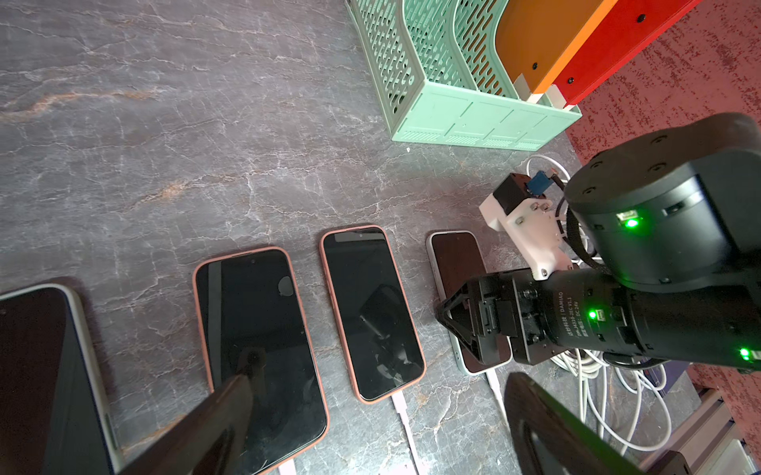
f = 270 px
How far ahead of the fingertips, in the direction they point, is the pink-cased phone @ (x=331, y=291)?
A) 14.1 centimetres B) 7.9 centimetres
A)
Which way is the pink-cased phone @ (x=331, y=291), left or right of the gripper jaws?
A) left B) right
A)
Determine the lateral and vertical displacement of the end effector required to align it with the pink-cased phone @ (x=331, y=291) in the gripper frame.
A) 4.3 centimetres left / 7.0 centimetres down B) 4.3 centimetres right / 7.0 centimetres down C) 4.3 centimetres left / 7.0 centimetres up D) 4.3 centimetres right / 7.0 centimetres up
A)
